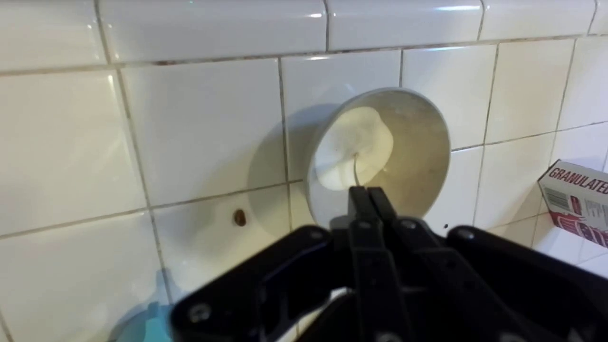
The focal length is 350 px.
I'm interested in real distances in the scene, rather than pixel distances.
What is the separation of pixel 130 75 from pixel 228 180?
0.336ft

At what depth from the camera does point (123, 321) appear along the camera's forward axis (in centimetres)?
28.6

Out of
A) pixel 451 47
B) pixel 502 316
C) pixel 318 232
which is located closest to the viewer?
pixel 502 316

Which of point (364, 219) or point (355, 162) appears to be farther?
point (355, 162)

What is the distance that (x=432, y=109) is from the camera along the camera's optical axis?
0.912ft

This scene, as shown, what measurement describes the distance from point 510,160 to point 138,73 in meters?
0.386

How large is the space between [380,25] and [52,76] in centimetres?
23.8

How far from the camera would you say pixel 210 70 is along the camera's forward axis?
25.0 cm

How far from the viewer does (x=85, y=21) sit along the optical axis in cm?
21.4

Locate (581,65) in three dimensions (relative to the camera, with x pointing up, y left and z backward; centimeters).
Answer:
(11.8, -30.7, -38.8)

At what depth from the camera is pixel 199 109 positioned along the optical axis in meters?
0.256

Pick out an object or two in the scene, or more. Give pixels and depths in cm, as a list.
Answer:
- thin pale straw (355, 170): 32.4 cm
- bowl (422, 157): 31.1 cm

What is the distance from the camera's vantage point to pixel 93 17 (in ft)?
0.707

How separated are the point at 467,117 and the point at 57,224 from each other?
1.204ft

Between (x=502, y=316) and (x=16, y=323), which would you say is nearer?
(x=502, y=316)

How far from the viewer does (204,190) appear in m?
0.276

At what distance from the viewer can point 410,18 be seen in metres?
0.295

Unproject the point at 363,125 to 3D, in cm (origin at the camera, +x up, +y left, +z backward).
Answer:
(4.1, -5.2, -31.0)
